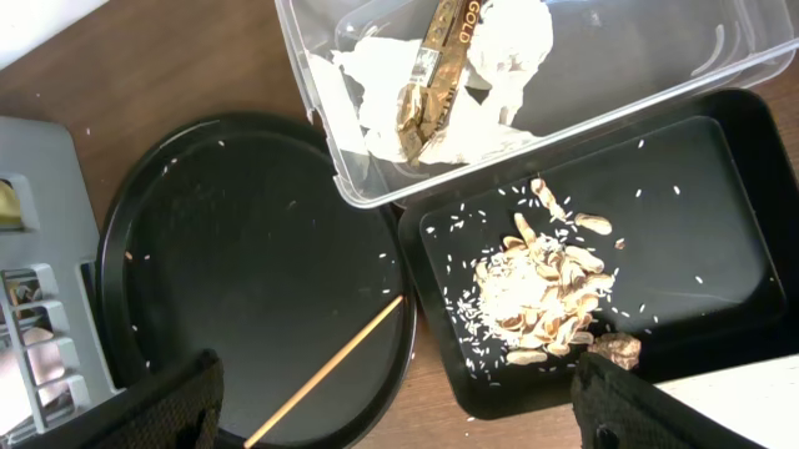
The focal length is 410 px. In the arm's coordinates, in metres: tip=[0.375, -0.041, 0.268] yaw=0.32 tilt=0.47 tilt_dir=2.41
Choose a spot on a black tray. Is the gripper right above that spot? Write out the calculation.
Black tray: at (723, 250)
Going straight down, the gripper lands at: (473, 257)
Error right in the picture ≈ 0.189 m
Error up in the picture ≈ 0.012 m
Picture right, in the arm's axes = (cos(yaw), sin(yaw)) = (cos(0.32), sin(0.32)) = (0.949, 0.315)
Picture up, in the arm's axes = (-sin(yaw), cos(yaw)) = (-0.315, 0.949)
Move = error right × picture right + error up × picture up = 0.189 × (0.949, 0.315) + 0.012 × (-0.315, 0.949) = (0.176, 0.071) m
Target = tip + move = (0.375, -0.041) + (0.176, 0.071) = (0.551, 0.030) m
Length of the move = √(0.176² + 0.071²) = 0.190 m
Lined up (within 0.02 m)? 0.190 ≥ 0.02, so no
